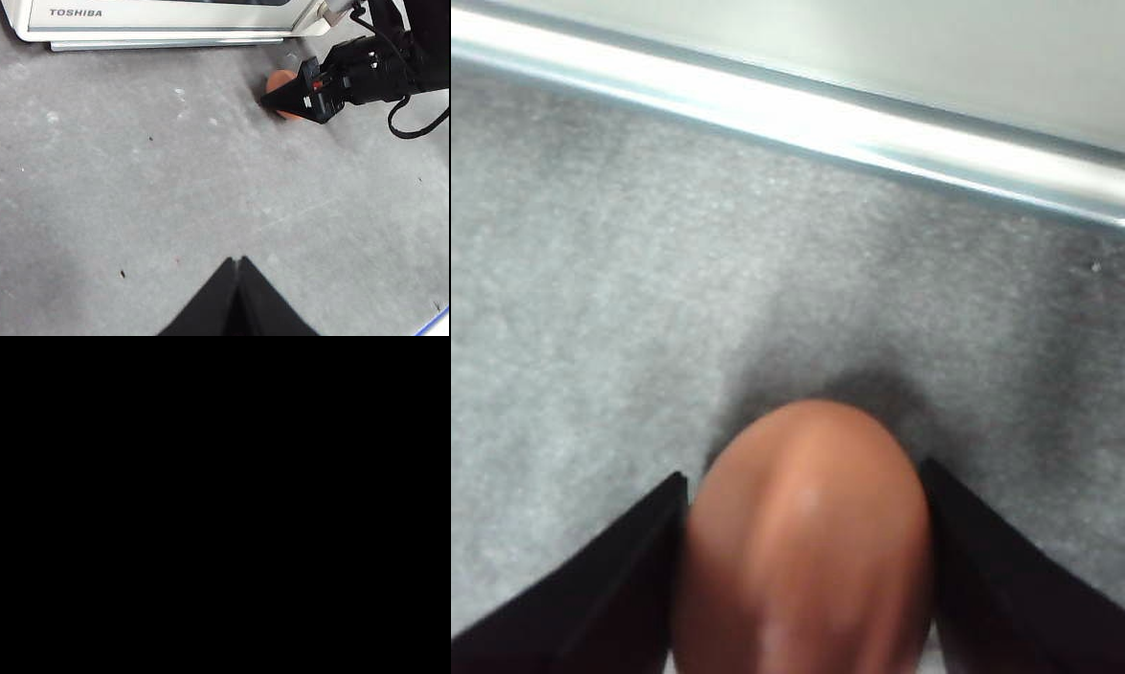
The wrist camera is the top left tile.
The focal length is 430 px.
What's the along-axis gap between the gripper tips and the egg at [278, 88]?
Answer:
Around 35.4cm to go.
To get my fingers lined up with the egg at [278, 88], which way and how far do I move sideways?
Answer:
Just about 4.2cm right.
